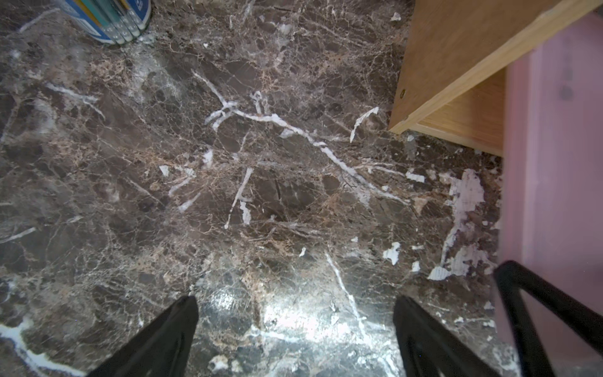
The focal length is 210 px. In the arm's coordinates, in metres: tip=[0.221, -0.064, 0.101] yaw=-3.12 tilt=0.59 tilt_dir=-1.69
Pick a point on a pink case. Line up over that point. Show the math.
Pink case: at (539, 132)
Going straight down, the gripper lands at: (285, 261)
Error right in the image: about 0.147 m
Error up in the image: about 0.083 m
Image right, in the arm's axes = (cos(yaw), sin(yaw)) = (cos(-3.12), sin(-3.12)) = (-1.000, -0.022)
Image up, in the arm's axes = (-sin(yaw), cos(yaw)) = (0.022, -1.000)
Move = error right * image right + error up * image up = 0.147 * (-1.000, -0.022) + 0.083 * (0.022, -1.000) = (-0.145, -0.086) m
New position = tip + move = (0.221, -0.064) + (-0.145, -0.086) = (0.076, -0.150) m
Length of the move = sqrt((-0.145)^2 + (-0.086)^2) = 0.169 m
Already lined up (within 0.02 m)? 0.169 >= 0.02, so no
